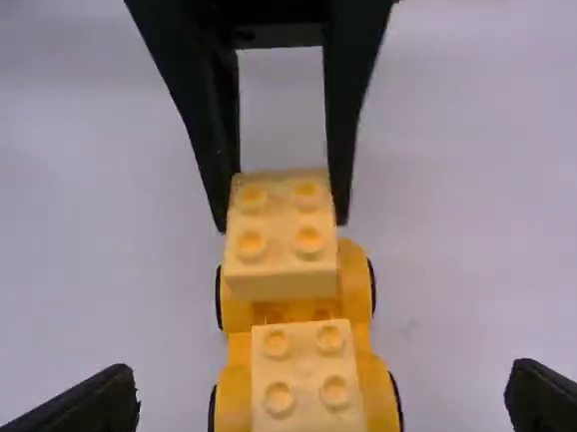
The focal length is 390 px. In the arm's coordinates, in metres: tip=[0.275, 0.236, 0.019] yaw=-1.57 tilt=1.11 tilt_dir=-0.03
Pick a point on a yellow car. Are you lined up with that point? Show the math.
Yellow car: pixel (233, 415)
Where the gripper would land if lowered straight down: (318, 409)
Offset right in the image ≈ -0.025 m
Offset up in the image ≈ -0.001 m
Image right, in the arm's axes = (cos(yaw), sin(yaw)) = (cos(-1.57), sin(-1.57)) = (0.001, -1.000)
Image up, in the arm's axes = (-sin(yaw), cos(yaw)) = (1.000, 0.001)
Move = offset right * image right + offset up * image up = -0.025 * (0.001, -1.000) + (-0.001) * (1.000, 0.001) = (-0.001, 0.025) m
Goal = tip + move = (0.275, 0.236) + (-0.001, 0.025) = (0.274, 0.261) m
Distance to move = sqrt((-0.001)^2 + 0.025^2) = 0.025 m
Lined up (within 0.02 m)? 0.025 >= 0.02, so no
